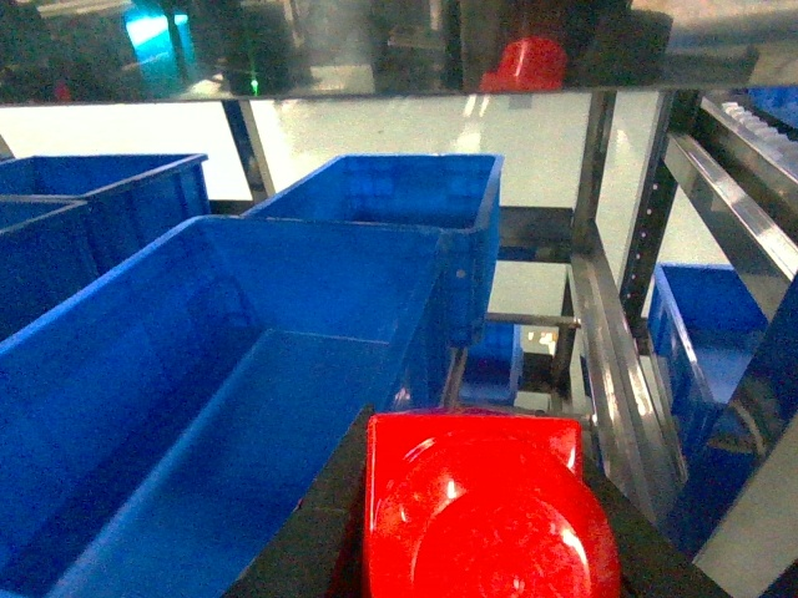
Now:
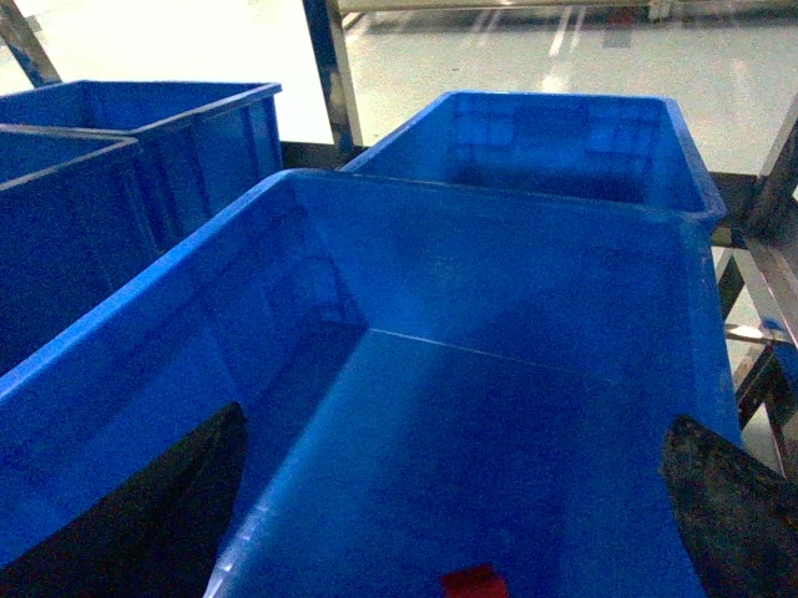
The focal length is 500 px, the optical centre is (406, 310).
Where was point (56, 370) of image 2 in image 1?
[39, 337]
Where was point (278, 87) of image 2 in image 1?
[204, 157]
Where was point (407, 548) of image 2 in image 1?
[278, 458]
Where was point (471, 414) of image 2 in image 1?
[334, 378]
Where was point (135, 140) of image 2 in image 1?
[84, 202]
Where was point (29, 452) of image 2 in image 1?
[22, 386]
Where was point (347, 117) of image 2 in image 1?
[261, 180]
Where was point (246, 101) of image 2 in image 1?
[177, 169]
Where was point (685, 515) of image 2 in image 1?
on the gripper
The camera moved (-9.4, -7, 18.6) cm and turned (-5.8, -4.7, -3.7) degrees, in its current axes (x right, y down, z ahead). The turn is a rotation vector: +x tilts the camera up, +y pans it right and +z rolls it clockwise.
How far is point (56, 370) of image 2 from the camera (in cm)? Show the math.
Match in image 1: (39, 337)
Lens distortion: small
Without the rotation = (39, 337) rotated by (5.8, 4.7, 3.7) degrees = (99, 265)
Disparity in y = 265 - 370 = -105 px
Pixels from centre = 265 - 310 = -45 px
Depth = (focal length × move down - pixels from centre × move ahead) / disparity = (500 × (-7) - (-45) × 18.6) / (-105) = (-3500 - (-837)) / (-105) = -2663 / (-105) = 25.4 cm
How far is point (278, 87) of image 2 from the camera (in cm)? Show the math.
Match in image 1: (204, 157)
Lens distortion: small
Without the rotation = (204, 157) rotated by (5.8, 4.7, 3.7) degrees = (256, 93)
Disparity in x = 256 - 278 = -22 px
Pixels from centre = 256 - 406 = -150 px
Depth = (focal length × move right - pixels from centre × move ahead) / disparity = (500 × (-9.4) - (-150) × 18.6) / (-22) = (-4700 - (-2790)) / (-22) = -1910 / (-22) = 86.8 cm
